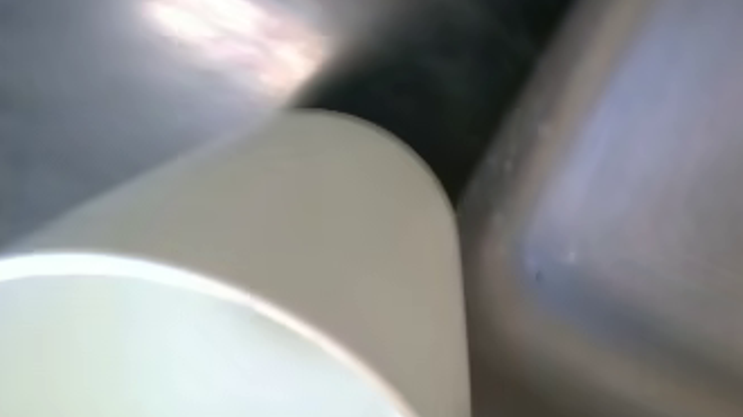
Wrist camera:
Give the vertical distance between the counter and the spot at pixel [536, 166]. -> 0.0 centimeters
